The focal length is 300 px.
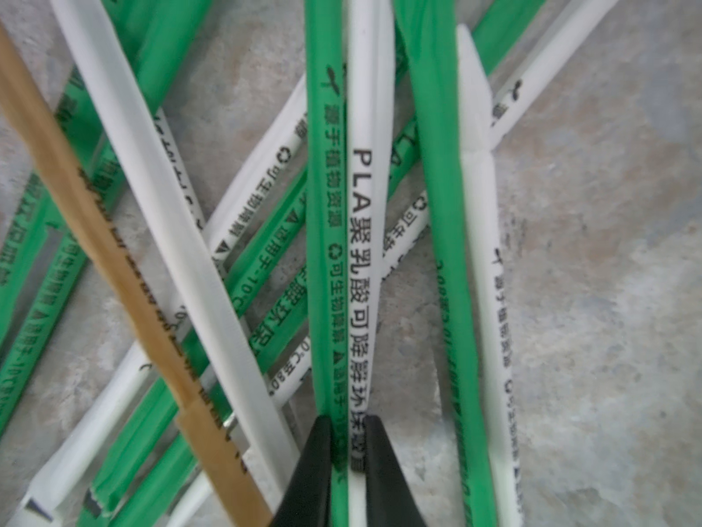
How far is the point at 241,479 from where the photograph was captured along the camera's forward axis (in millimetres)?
93

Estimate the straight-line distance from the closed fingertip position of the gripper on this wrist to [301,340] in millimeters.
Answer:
33

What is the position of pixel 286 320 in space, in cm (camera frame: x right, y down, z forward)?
(-2.0, 1.6, 9.0)

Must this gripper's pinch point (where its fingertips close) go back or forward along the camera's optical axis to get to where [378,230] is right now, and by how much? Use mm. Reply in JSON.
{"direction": "back", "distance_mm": 18}

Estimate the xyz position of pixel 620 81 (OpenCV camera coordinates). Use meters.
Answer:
(0.076, -0.048, 0.082)

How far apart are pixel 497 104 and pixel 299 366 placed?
0.09m

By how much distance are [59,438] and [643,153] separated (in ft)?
0.71

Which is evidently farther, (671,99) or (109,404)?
(109,404)

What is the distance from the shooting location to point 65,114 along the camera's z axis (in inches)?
3.14

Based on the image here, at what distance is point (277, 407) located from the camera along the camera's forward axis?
96 mm

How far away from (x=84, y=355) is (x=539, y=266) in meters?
0.16

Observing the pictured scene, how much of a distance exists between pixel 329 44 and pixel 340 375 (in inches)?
3.14

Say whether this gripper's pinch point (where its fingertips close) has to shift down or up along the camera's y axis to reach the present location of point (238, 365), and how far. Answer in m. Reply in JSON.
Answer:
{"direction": "up", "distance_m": 0.023}

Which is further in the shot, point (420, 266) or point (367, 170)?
point (420, 266)

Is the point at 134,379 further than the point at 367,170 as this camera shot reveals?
Yes

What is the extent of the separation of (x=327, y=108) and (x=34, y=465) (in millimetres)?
162

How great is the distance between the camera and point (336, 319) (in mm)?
82

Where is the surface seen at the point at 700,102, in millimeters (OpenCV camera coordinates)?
(98, -42, 81)

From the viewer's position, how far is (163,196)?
3.10 inches

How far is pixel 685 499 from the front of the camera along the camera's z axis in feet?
0.33

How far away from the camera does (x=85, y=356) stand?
0.10 metres

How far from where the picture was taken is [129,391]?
10.1cm

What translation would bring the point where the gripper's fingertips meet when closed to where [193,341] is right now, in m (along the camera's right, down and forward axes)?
(-0.052, -0.028, 0.000)

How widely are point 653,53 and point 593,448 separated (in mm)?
115

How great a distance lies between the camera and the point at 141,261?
0.321ft
